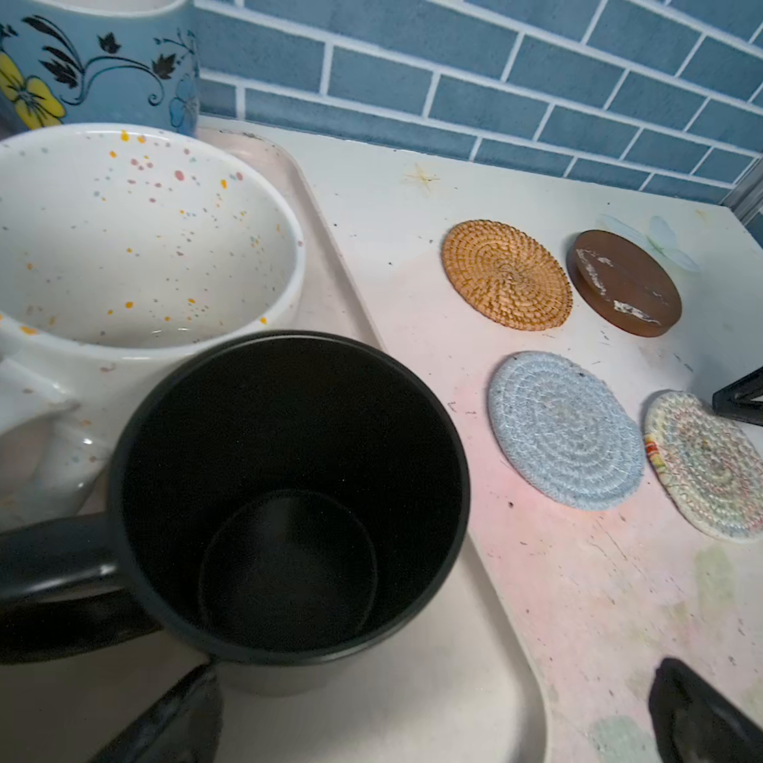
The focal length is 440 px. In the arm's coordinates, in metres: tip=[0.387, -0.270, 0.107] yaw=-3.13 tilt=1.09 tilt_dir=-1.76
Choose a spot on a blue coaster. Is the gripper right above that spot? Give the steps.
Blue coaster: at (566, 432)
Spot straight below the gripper: (343, 708)
Offset right in the image: about 0.123 m
Offset up in the image: about 0.136 m
Image right, in the arm's axes = (cos(yaw), sin(yaw)) = (cos(-3.13), sin(-3.13)) = (-1.000, -0.012)
Image up, in the arm's axes = (-sin(yaw), cos(yaw)) = (0.012, -1.000)
Move = offset right * image right + offset up * image up = 0.123 * (-1.000, -0.012) + 0.136 * (0.012, -1.000) = (-0.121, -0.137) m
Goal = tip + move = (0.387, -0.270) + (-0.121, -0.137) = (0.266, -0.407) m
Distance to move = sqrt((-0.121)^2 + (-0.137)^2) = 0.183 m
Lined up (within 0.02 m)? 0.183 >= 0.02, so no
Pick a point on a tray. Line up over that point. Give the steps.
Tray: at (435, 709)
Spot straight below the gripper: (343, 708)
Offset right in the image: about 0.037 m
Offset up in the image: about 0.000 m
Image right, in the arm's axes = (cos(yaw), sin(yaw)) = (cos(-3.13), sin(-3.13)) = (-1.000, -0.012)
Image up, in the arm's axes = (-sin(yaw), cos(yaw)) = (0.012, -1.000)
Move = offset right * image right + offset up * image up = 0.037 * (-1.000, -0.012) + 0.000 * (0.012, -1.000) = (-0.037, 0.000) m
Goal = tip + move = (0.387, -0.270) + (-0.037, 0.000) = (0.350, -0.270) m
Distance to move = sqrt((-0.037)^2 + 0.000^2) = 0.037 m
Lined up already (within 0.02 m)? 0.037 >= 0.02, so no
